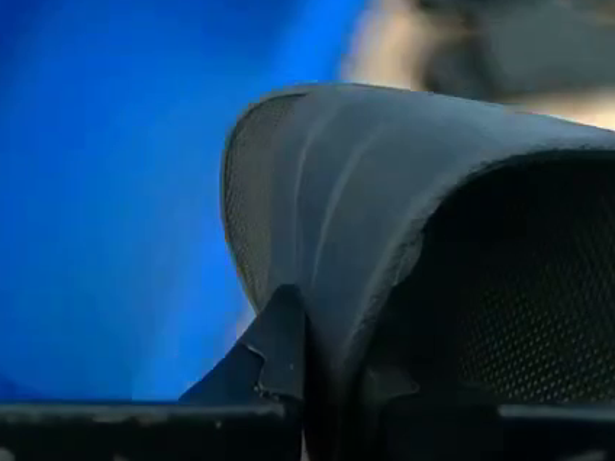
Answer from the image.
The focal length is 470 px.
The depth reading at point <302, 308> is 91 mm.
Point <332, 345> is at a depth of 80 mm.
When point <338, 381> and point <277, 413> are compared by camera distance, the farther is point <338, 381>.
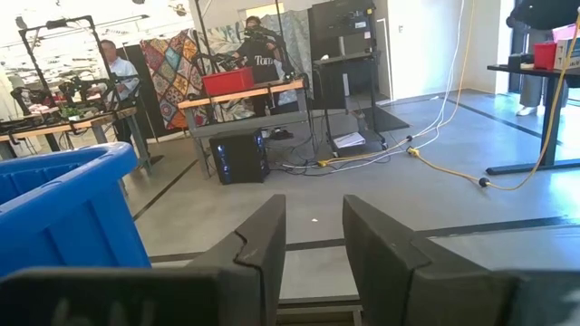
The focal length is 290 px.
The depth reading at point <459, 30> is 4502 mm.
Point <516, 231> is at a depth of 1605 mm.
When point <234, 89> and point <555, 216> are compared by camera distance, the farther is point <234, 89>.
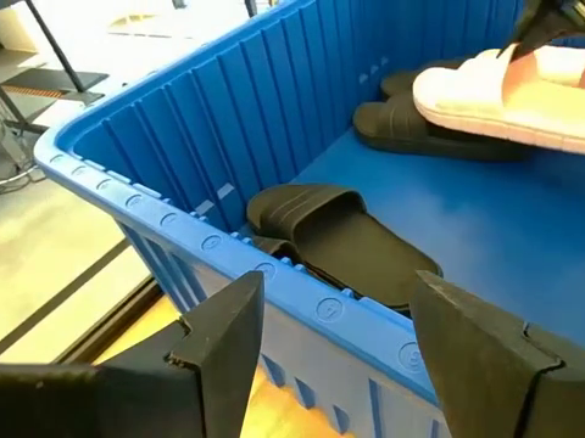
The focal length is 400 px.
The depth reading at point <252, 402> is 324 mm.
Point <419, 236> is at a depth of 415 mm.
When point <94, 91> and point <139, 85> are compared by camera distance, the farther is point <94, 91>.
